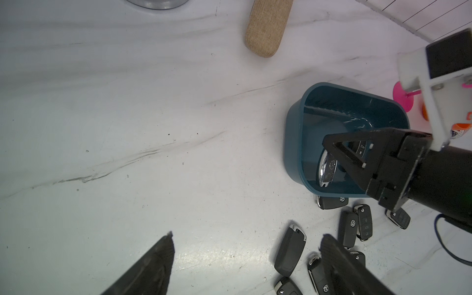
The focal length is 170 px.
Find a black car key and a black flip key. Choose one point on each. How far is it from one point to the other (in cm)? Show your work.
Black car key: pixel (292, 245), depth ≈ 28.3 cm
Black flip key: pixel (327, 203), depth ≈ 31.1 cm
Gap in the image plane ≈ 9.4 cm
Depth gap = 31.1 − 28.3 = 2.8 cm
Total distance = √(gap in the image plane² + depth gap²) = √(9.4² + 2.8²) = 9.8 cm
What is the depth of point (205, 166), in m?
0.258
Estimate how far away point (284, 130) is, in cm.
30.3
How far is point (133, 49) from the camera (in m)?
0.233
